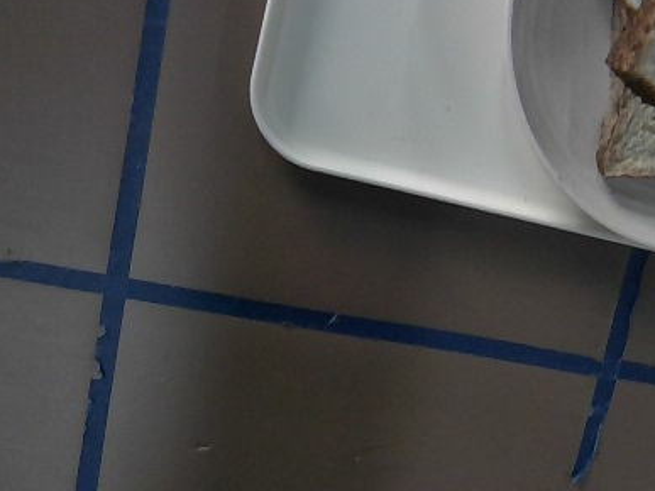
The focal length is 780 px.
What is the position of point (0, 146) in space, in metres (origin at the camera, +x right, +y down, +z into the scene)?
(-0.145, -0.044, 0.359)

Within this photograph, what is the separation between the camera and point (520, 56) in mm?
351

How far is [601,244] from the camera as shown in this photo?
37.6 centimetres

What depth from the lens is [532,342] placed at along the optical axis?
38.0 centimetres

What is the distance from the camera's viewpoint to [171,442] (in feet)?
1.255

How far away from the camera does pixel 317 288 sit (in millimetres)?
373

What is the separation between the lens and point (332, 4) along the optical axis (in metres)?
0.353

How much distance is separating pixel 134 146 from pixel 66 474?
16.2 centimetres

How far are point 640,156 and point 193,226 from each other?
0.208 meters

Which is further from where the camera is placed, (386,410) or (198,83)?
(386,410)

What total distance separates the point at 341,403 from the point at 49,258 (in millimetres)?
152

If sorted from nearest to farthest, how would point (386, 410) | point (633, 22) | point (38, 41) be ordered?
point (633, 22) < point (38, 41) < point (386, 410)

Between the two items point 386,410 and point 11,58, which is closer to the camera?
point 11,58

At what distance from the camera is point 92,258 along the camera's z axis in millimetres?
368

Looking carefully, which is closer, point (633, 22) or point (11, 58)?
point (633, 22)

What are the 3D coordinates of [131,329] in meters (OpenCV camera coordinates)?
(-0.092, 0.040, 0.373)

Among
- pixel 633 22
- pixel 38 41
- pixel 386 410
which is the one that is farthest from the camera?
pixel 386 410

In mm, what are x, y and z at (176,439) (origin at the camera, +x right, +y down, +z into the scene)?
(-73, 94, 382)

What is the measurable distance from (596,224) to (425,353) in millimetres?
103

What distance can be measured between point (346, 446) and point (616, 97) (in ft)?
0.691

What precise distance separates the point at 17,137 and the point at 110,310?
0.287 ft

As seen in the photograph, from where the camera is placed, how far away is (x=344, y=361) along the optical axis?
0.379 m

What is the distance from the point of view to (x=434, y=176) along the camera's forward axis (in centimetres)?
36.5
